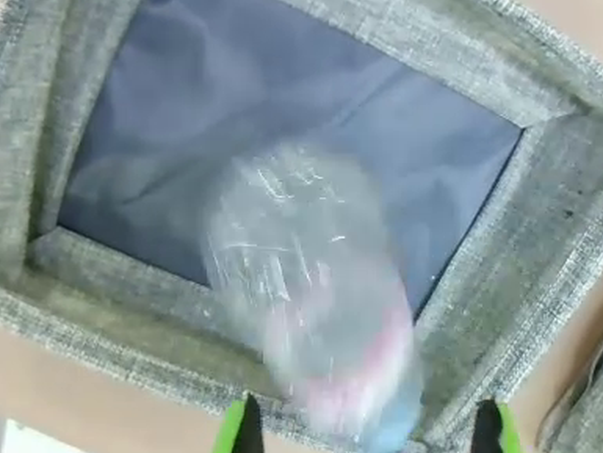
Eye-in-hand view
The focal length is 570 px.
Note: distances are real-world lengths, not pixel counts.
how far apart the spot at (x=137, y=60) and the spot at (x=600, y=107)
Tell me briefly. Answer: Somewhere around 23.1 centimetres.
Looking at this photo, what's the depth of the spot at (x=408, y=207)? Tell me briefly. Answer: It's about 30.5 centimetres away.
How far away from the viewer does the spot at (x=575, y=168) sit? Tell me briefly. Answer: I'd say 27.5 centimetres.
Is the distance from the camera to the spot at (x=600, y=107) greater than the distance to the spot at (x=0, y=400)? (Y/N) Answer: N
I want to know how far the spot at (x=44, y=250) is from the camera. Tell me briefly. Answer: Roughly 29.8 centimetres.
